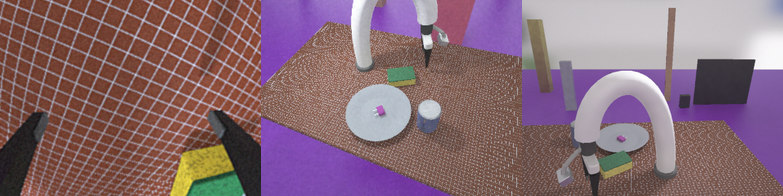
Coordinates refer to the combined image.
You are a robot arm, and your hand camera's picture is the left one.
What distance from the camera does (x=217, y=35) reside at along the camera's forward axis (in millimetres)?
106

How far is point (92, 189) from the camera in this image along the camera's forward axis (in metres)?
0.19

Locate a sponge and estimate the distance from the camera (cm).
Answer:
(205, 187), 13.0 cm

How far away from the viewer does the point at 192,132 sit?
0.484ft

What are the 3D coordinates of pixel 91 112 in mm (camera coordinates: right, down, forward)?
(-28, 11, 130)

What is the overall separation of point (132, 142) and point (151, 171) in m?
0.05

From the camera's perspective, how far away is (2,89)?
0.383 feet

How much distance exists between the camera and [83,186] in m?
0.18

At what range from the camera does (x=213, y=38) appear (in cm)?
10.7

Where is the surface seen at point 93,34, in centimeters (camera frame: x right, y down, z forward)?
(-2.2, -3.7, 10.1)

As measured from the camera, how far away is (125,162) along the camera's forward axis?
0.530ft

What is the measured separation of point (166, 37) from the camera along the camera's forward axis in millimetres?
105
